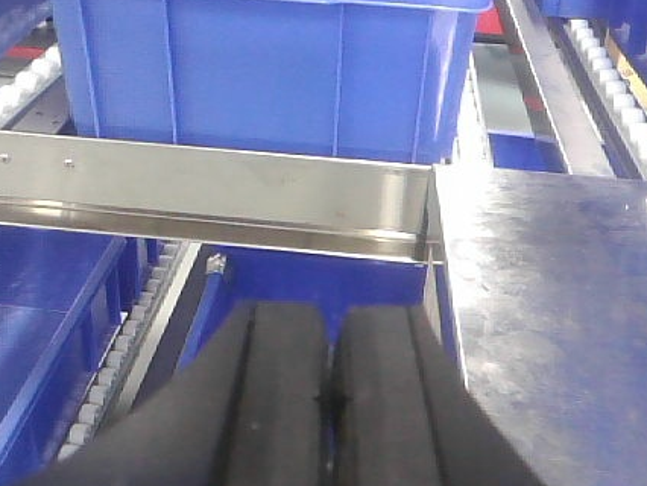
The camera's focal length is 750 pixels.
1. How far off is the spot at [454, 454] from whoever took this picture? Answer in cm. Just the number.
8.4
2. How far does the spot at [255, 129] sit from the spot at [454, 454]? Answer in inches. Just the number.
21.7
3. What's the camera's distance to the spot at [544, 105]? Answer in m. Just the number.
0.715
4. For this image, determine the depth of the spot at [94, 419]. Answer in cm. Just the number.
112.2
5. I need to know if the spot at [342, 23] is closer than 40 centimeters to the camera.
nope
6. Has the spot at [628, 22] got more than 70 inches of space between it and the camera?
nope
